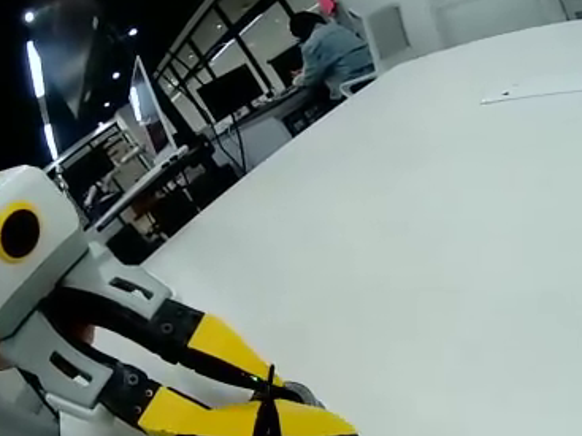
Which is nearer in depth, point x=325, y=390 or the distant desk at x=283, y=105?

point x=325, y=390

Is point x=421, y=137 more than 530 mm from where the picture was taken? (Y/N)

N

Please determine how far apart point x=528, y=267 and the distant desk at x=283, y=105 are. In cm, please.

approx. 201.4 cm

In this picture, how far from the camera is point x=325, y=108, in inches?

approx. 85.0 in

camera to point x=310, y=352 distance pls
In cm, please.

approx. 17.9 cm

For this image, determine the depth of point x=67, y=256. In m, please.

approx. 0.144 m

